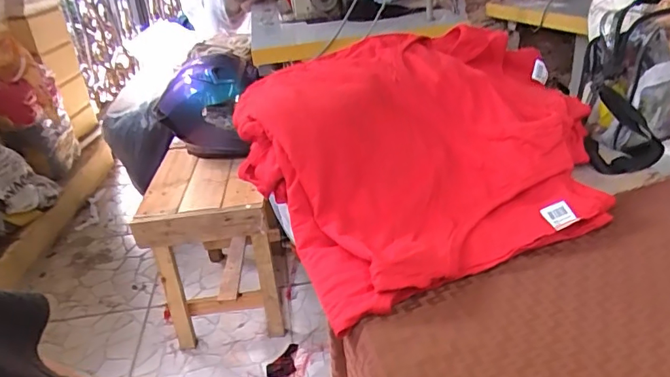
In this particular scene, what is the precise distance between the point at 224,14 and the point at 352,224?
1462 mm

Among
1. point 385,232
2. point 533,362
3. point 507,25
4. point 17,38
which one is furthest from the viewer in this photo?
point 17,38

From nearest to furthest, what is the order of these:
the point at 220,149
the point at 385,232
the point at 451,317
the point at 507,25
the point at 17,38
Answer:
the point at 451,317, the point at 385,232, the point at 220,149, the point at 507,25, the point at 17,38

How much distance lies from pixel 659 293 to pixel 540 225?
132mm

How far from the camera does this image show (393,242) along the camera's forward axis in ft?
1.787

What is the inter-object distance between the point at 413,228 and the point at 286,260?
1.171 metres

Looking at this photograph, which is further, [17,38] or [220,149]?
[17,38]

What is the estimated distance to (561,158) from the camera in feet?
2.056

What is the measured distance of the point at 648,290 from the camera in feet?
1.573

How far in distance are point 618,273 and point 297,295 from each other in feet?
3.543

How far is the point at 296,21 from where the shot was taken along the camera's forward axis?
1310mm

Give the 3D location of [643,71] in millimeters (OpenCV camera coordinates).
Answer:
(434, -164, 691)

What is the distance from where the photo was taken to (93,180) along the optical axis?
2136 mm

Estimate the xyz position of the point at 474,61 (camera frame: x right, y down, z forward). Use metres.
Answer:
(0.226, -0.206, 0.793)

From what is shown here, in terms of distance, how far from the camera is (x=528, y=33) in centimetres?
144.0

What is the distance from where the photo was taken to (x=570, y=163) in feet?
2.081

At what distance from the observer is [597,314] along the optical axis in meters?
0.460

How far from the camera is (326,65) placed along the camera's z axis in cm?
74.1

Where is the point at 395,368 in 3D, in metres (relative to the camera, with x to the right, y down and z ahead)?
(0.052, 0.155, 0.423)

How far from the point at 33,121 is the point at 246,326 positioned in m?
1.191

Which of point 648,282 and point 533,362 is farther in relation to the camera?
point 648,282

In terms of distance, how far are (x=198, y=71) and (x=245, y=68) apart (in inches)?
4.84

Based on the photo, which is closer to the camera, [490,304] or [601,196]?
[490,304]
